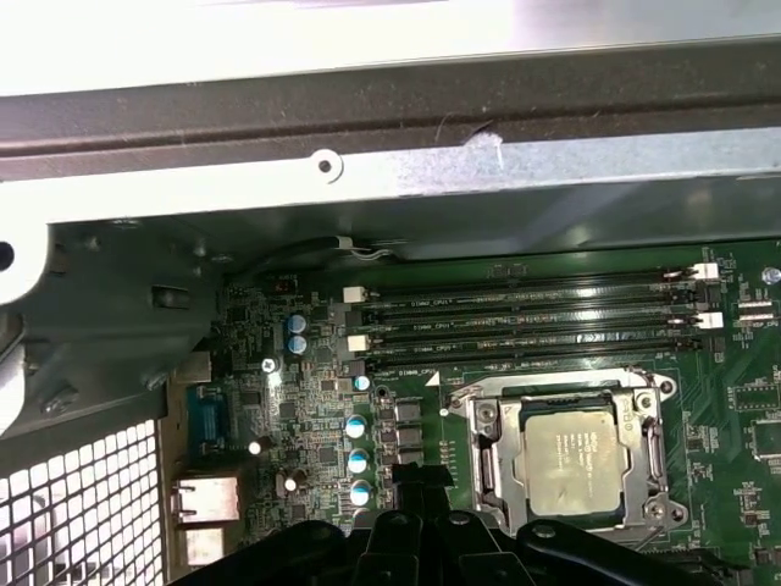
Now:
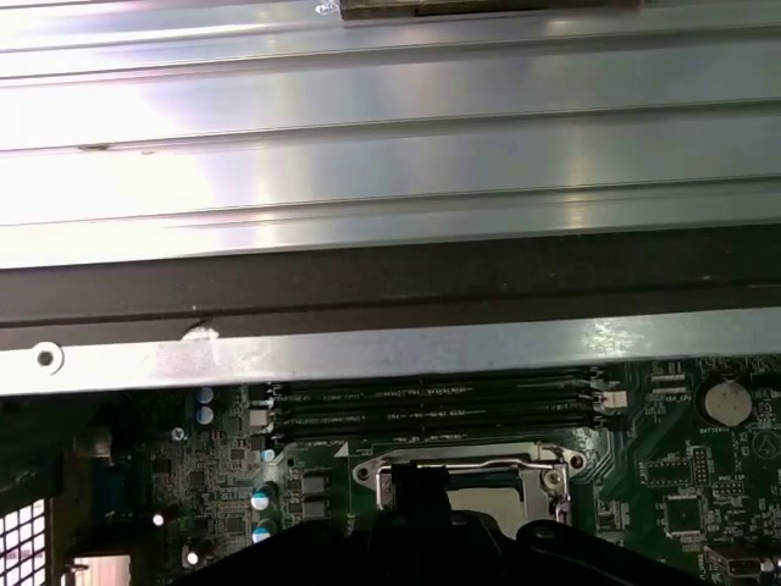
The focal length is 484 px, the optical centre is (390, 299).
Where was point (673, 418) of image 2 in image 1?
[760, 343]
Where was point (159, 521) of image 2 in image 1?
[255, 450]
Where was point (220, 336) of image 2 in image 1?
[504, 141]
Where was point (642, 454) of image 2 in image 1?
[730, 379]
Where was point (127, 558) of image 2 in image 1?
[234, 480]
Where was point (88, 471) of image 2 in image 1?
[184, 400]
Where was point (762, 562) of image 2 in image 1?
out of view
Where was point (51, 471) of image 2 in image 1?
[159, 393]
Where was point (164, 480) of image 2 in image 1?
[254, 412]
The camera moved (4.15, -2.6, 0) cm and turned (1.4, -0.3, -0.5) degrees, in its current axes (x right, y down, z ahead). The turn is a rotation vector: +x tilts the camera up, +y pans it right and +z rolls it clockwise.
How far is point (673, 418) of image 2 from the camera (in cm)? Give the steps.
Same point in image 1: (760, 343)
Lens distortion: small
Corrected for the turn = (760, 343) rotated by (-1.4, 0.3, 0.5) degrees = (765, 358)
Disparity in x = 765 - 673 = 92 px
Pixels from centre = 765 - 390 = 375 px
Depth = (focal length · move right - pixels from centre · move ahead) / disparity = (484 · 4.15 - 375 · 0) / 92 = (2008.6 - 0) / 92 = 2008.6 / 92 = 21.8 cm
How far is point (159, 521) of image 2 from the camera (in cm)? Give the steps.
Same point in image 1: (255, 450)
Lens distortion: small
Corrected for the turn = (255, 450) rotated by (-1.4, 0.3, 0.5) degrees = (255, 462)
Disparity in x = 255 - 159 = 96 px
Pixels from centre = 255 - 390 = -135 px
Depth = (focal length · move right - pixels from centre · move ahead) / disparity = (484 · 4.15 - (-135) · 0) / 96 = (2008.6 - 0) / 96 = 2008.6 / 96 = 20.9 cm
